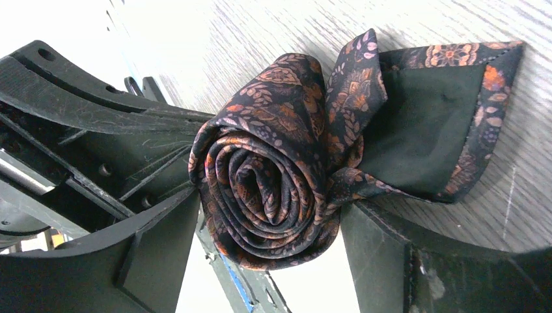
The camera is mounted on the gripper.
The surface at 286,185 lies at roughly 4.4 inches from the camera.
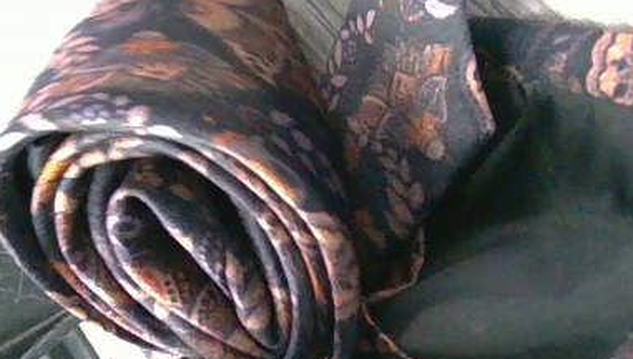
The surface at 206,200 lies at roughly 3.9 inches from the camera.
